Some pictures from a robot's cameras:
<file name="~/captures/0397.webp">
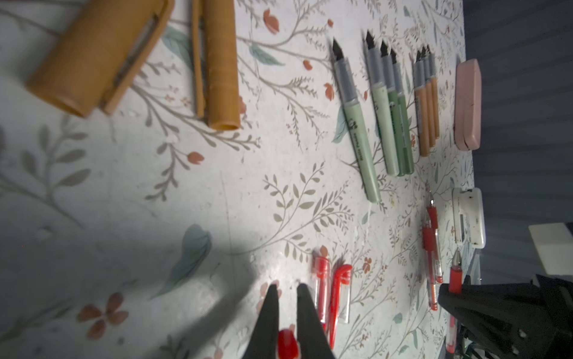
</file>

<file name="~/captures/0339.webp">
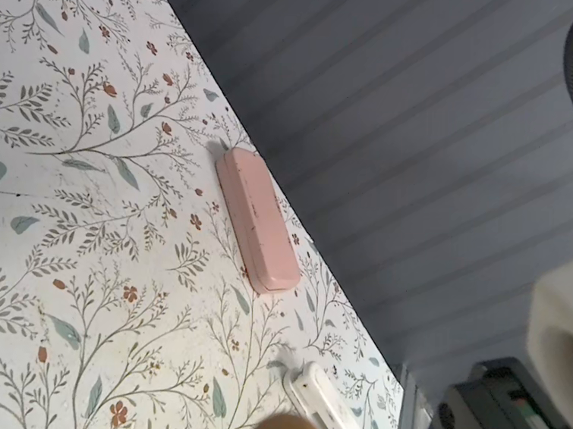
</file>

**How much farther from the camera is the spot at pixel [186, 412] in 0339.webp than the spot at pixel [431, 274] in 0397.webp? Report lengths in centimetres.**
14.0 cm.

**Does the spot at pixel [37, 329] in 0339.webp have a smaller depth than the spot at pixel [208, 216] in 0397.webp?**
Nope.

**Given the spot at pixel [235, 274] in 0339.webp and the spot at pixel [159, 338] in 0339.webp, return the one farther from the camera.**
The spot at pixel [235, 274] in 0339.webp.

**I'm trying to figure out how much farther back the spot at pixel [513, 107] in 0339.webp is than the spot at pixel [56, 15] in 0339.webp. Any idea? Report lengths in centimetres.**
17.1 cm.

